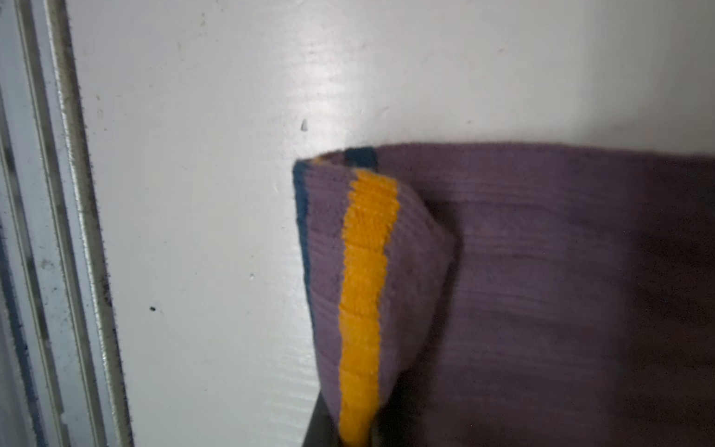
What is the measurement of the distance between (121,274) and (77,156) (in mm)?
50

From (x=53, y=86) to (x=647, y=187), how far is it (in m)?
0.202

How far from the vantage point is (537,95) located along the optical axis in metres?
0.078

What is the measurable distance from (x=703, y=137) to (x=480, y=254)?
0.053 meters

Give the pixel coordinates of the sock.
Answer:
(522, 262)

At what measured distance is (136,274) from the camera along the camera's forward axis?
13.2 centimetres

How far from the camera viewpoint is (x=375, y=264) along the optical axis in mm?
72

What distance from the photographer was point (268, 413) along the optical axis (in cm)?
12.2

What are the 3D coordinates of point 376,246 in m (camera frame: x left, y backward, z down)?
(-0.004, -0.071, 0.005)

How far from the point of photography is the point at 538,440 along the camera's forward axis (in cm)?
8.9

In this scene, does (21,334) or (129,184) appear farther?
(21,334)

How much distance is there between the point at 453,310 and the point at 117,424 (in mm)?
171

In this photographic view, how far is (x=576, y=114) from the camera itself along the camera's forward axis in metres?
0.077

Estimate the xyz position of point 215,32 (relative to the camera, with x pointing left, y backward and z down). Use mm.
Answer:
(47, -101, -59)

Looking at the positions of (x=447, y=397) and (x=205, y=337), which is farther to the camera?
(x=205, y=337)

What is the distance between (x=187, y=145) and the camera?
4.42 inches

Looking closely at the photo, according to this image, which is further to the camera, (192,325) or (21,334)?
(21,334)

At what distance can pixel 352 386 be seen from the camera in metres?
0.074
